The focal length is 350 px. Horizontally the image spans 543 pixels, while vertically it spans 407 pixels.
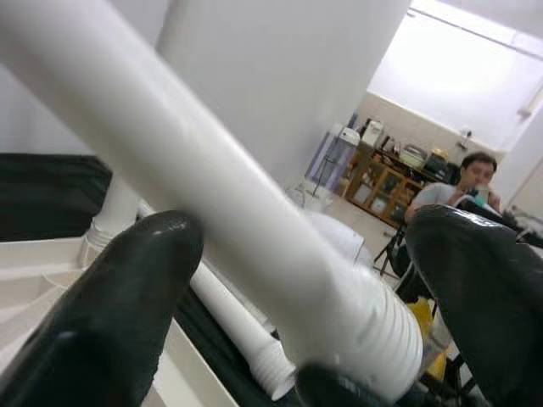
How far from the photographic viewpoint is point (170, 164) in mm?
91

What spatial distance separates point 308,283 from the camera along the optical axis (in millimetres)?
93

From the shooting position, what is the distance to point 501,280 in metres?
0.066

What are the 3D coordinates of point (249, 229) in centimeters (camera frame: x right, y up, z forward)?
(-0.7, -0.7, 9.4)

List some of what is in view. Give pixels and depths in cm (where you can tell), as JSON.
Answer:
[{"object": "shaft", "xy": [195, 170], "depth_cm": 9.2}, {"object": "seated person", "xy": [462, 182]}]

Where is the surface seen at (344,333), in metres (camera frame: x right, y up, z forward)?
(0.018, -0.035, 0.091)

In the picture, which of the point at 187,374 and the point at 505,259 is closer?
the point at 505,259

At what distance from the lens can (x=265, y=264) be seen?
94 millimetres

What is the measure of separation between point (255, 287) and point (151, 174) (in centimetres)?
4.2

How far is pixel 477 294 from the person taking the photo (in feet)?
0.236

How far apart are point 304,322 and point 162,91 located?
0.073 metres

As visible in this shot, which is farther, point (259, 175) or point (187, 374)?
point (187, 374)

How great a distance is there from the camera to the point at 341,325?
0.297 feet

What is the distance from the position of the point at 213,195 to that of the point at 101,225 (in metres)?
0.344

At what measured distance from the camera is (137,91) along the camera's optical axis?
8.8cm

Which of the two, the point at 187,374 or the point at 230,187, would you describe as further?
the point at 187,374

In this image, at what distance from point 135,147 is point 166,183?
12mm

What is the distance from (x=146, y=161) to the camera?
0.299ft
